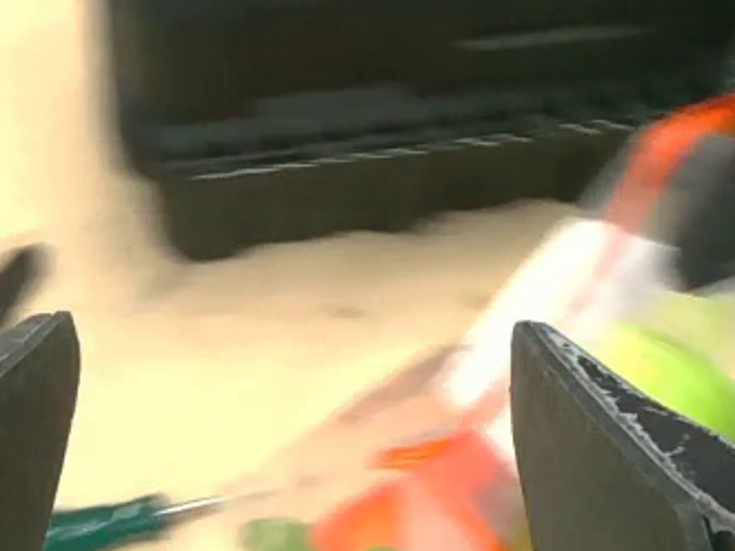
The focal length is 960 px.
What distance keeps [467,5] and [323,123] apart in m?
0.086

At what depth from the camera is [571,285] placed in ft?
0.769

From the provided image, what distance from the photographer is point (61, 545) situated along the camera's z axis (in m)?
0.430

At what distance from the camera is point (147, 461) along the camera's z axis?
478 mm

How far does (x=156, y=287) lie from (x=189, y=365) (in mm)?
52

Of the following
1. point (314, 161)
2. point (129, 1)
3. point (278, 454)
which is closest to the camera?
point (129, 1)

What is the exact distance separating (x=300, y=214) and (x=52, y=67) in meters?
0.220

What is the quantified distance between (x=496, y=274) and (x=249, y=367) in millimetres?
153

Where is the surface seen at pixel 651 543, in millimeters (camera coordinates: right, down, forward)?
(25, 23, 87)

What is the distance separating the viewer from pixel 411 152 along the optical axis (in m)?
0.463

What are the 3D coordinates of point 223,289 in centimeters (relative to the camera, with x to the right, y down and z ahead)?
(-8.1, 0.7, 53.6)

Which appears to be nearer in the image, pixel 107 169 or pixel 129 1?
pixel 129 1

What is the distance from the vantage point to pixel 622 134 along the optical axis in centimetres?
49.0

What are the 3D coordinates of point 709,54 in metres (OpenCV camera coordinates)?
(0.174, -0.113, 0.484)

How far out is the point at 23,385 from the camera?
123mm

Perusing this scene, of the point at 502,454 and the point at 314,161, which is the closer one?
the point at 502,454

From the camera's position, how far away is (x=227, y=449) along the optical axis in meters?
0.485

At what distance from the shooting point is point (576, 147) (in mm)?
491

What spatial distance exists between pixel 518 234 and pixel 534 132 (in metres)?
0.113

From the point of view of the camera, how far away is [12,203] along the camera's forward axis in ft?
1.818

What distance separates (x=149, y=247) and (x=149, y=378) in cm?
8.3

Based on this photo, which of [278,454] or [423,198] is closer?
[278,454]

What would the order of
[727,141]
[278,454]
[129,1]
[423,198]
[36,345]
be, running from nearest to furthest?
[36,345]
[727,141]
[129,1]
[278,454]
[423,198]
